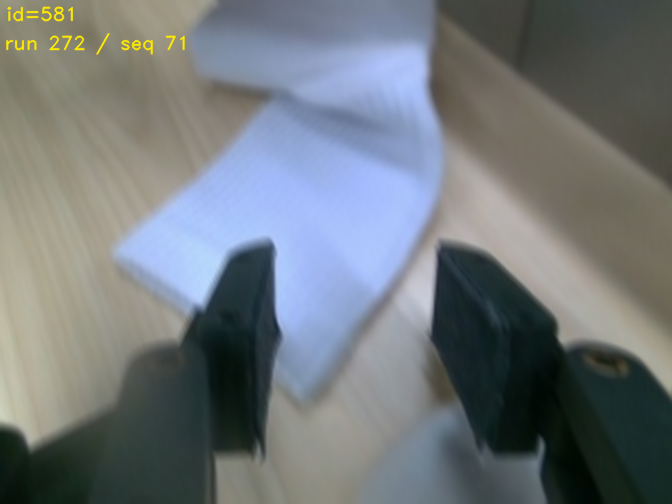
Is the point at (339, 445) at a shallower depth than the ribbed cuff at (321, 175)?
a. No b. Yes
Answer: b.
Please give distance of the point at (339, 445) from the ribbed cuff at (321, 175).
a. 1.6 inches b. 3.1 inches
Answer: b.
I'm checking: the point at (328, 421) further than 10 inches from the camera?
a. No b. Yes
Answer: a.
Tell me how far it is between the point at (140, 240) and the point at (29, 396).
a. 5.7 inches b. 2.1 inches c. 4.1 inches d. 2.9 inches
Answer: b.
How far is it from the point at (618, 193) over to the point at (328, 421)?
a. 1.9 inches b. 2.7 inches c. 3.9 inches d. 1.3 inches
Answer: c.
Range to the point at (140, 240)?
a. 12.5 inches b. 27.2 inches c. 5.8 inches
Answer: c.
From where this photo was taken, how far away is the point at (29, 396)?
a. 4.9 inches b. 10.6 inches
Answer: a.
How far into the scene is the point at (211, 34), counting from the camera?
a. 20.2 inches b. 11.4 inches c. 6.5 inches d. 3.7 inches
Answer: c.
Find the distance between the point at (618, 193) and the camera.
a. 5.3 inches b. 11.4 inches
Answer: a.
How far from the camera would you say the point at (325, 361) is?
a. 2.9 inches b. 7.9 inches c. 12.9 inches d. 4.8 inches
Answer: d.
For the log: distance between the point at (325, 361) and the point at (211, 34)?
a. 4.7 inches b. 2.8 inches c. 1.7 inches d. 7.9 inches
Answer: a.
